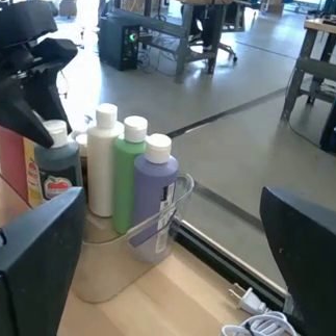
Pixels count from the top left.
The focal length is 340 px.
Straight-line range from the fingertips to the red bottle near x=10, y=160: 38 centimeters.
